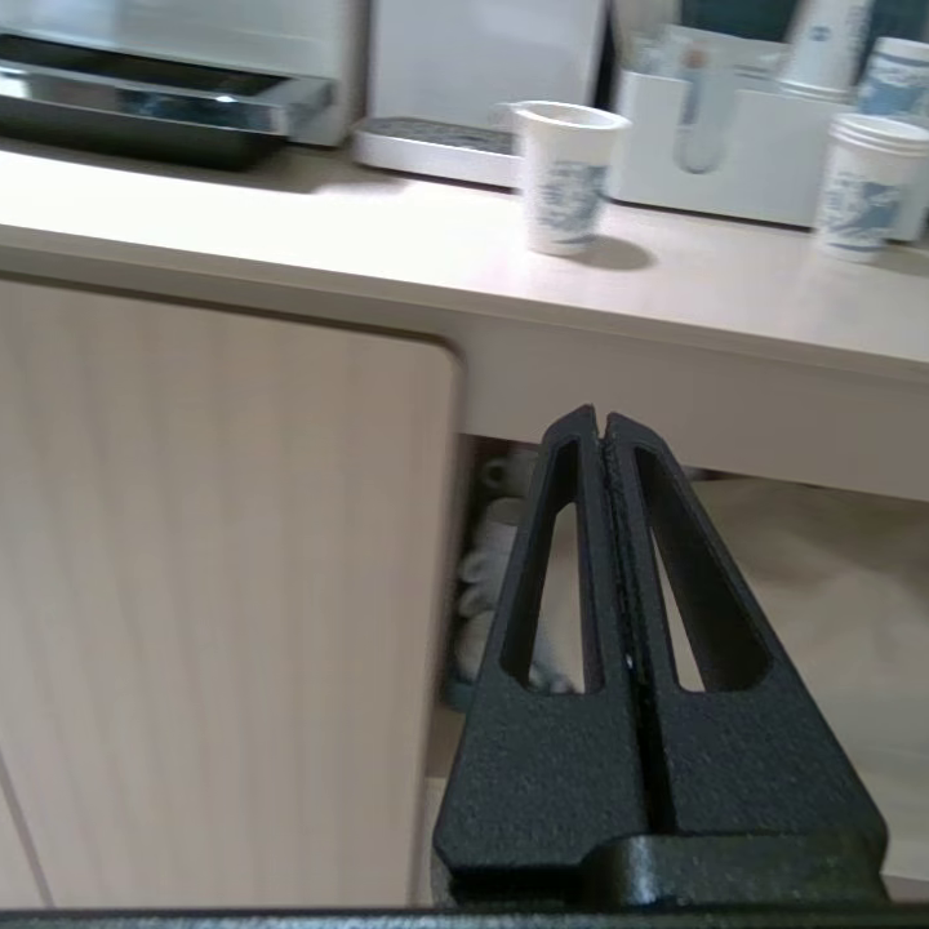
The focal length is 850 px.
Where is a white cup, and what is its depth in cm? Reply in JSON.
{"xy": [570, 133], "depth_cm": 53.5}
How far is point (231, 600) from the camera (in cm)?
65.9
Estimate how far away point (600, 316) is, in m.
0.519
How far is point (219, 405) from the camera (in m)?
0.560
